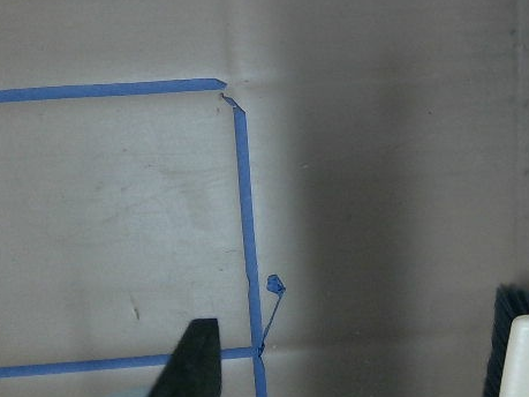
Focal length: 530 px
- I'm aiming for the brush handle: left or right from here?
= right
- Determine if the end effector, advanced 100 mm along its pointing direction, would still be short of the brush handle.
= yes
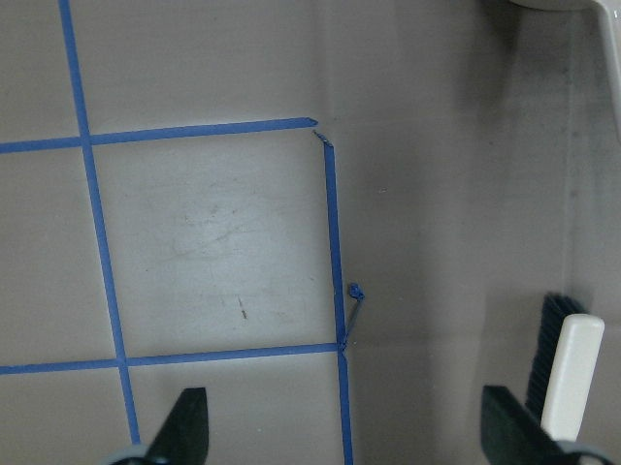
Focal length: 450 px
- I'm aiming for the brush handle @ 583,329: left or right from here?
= right
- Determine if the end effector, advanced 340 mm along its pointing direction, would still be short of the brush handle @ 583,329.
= no
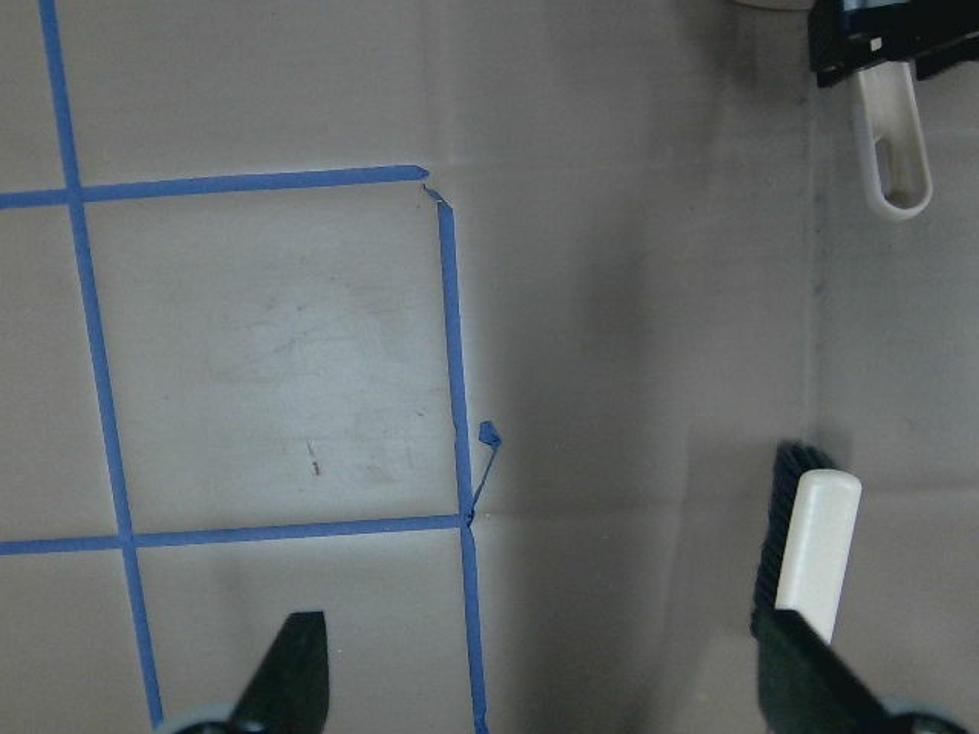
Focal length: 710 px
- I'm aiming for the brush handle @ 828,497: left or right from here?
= right
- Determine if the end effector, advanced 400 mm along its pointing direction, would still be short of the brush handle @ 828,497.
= no
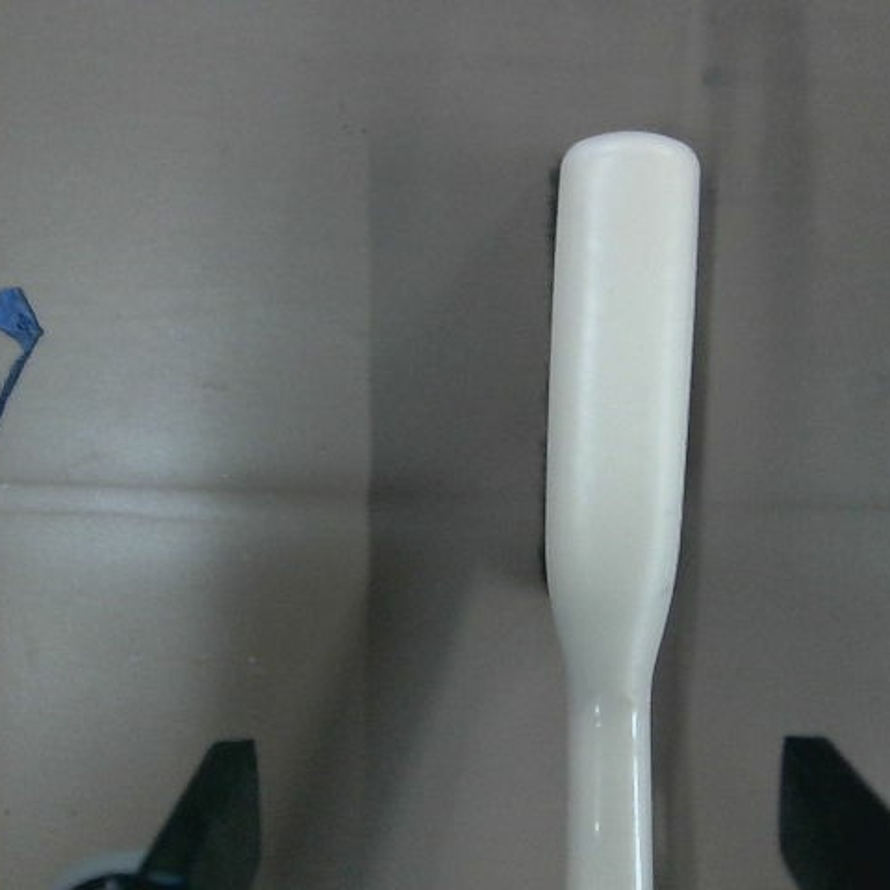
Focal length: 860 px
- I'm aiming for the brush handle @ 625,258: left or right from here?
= right
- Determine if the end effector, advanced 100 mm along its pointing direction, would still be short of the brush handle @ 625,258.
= no
